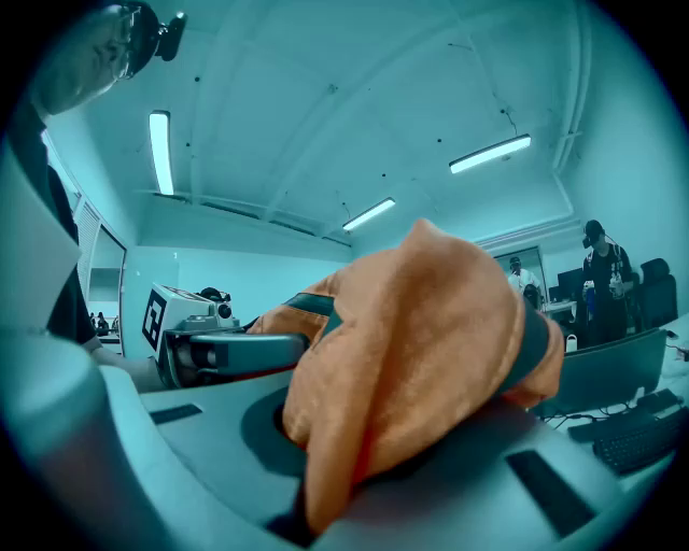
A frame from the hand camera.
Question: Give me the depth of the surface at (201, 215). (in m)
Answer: I'd estimate 2.317 metres.

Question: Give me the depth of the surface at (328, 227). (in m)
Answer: I'd estimate 3.780 metres.

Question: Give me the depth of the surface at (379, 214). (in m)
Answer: I'd estimate 3.674 metres.

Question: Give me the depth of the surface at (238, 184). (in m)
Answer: I'd estimate 2.282 metres.

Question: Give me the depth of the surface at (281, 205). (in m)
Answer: I'd estimate 3.073 metres.

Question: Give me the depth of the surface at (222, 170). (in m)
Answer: I'd estimate 1.897 metres.

